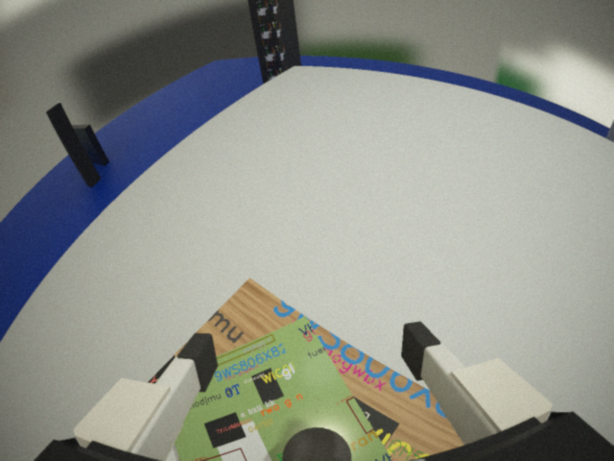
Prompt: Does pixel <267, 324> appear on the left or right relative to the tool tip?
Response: Left

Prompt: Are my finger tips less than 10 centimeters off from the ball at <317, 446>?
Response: Yes

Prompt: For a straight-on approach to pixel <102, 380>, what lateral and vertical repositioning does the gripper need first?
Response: 19.0 centimeters left, 10.1 centimeters down

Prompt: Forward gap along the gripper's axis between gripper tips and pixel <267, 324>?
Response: ~11.5 centimeters

